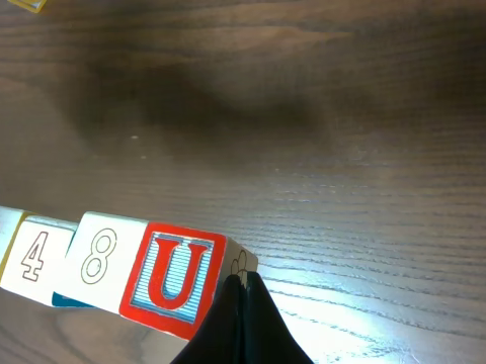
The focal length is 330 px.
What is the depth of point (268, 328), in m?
0.06
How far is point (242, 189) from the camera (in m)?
0.22
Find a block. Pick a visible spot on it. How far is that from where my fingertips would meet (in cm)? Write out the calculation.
Where the fingertips would meet: pixel (234, 301), depth ≈ 9.5 cm
Block: pixel (187, 257), depth ≈ 9.6 cm
Forward = object depth - fingertip depth = 9.6 - 9.5 = 0.1 cm
Right of the fingertips ≈ -1.4 cm
Down from the fingertips ≈ -1.2 cm
Total distance = √(forward² + right² + down²) = √(0.1² + (-1.4)² + (-1.2)²) = 1.8 cm
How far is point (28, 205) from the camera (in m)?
0.31
